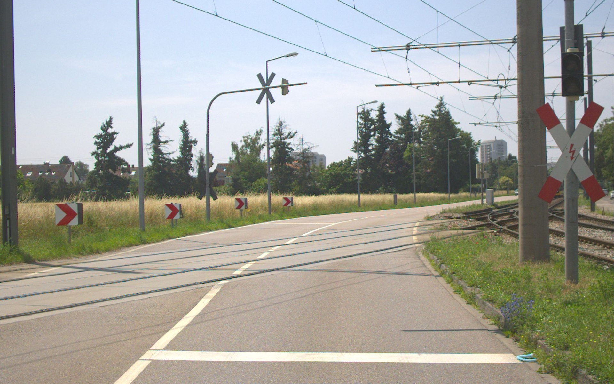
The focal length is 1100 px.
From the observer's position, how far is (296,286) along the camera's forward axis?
1561 cm

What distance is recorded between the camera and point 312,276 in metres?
17.1

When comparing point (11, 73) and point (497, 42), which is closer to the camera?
point (11, 73)

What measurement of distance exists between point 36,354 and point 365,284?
726 centimetres

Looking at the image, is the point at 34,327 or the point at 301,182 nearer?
the point at 34,327

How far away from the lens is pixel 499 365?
361 inches

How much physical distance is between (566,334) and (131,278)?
9493 millimetres

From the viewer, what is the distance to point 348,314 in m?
12.5

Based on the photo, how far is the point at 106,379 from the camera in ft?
27.5

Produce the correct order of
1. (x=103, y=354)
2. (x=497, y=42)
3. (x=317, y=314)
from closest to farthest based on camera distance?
(x=103, y=354) → (x=317, y=314) → (x=497, y=42)

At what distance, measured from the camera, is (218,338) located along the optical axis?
35.0ft

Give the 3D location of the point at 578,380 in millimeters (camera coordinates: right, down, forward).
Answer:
(2016, 1404, 8073)

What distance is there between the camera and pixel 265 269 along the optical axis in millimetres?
18909

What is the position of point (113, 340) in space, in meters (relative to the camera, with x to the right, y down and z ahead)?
(-1.81, 1.43, 10.35)

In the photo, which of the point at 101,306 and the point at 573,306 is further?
the point at 101,306

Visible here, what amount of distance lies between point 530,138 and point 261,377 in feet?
31.2

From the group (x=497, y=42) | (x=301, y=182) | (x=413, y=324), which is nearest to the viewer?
(x=413, y=324)

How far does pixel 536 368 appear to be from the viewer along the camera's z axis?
9127 millimetres

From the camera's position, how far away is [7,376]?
843cm

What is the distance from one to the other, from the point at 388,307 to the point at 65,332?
13.7 feet

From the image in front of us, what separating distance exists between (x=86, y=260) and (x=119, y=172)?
137 inches

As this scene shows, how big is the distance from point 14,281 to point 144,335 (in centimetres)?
725

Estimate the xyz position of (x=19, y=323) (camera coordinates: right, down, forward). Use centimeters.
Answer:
(-298, 141, 1146)
